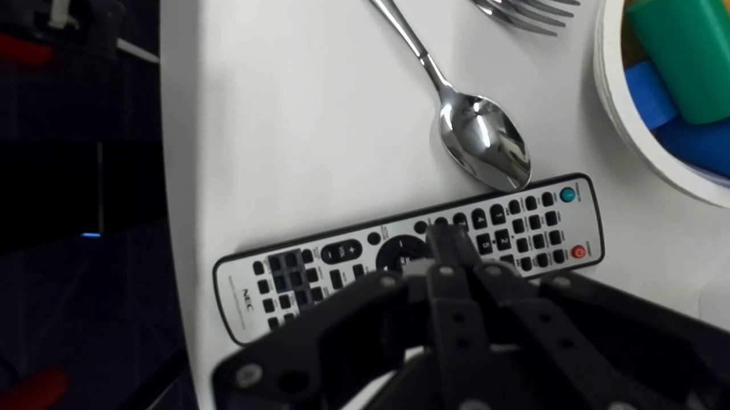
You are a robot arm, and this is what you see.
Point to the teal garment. not visible
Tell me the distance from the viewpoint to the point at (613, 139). 23.5 cm
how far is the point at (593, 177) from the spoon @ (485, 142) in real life 7.5 cm
